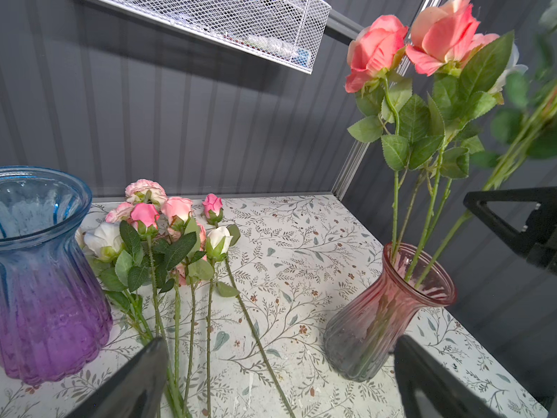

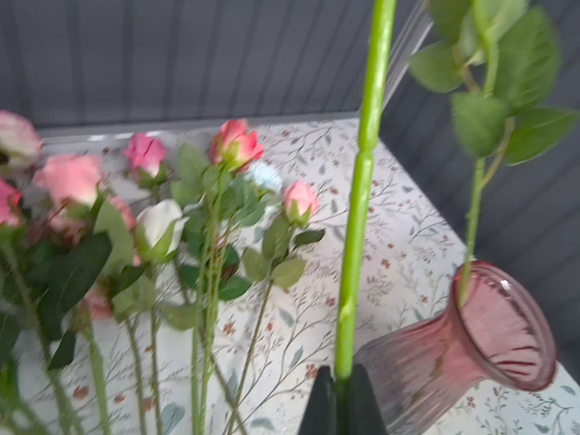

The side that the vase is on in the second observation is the right.
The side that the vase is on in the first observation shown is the left.
